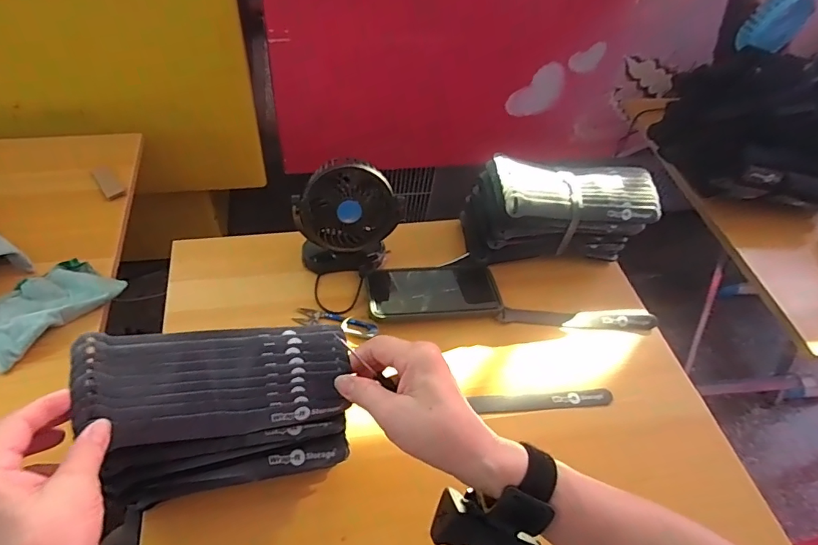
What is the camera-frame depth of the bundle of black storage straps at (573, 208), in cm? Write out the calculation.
Edges: (463, 210), (662, 208)
True size parallel to the image plane: about 25.7 cm
Size in pixels = sqrt((662 - 463)^2 + (210 - 208)^2) = 199 px
Focal length: about 460 px
Distance from the camera = focal length * true size / size in pixels = 460 * 25.7 / 199 = 59.4 cm
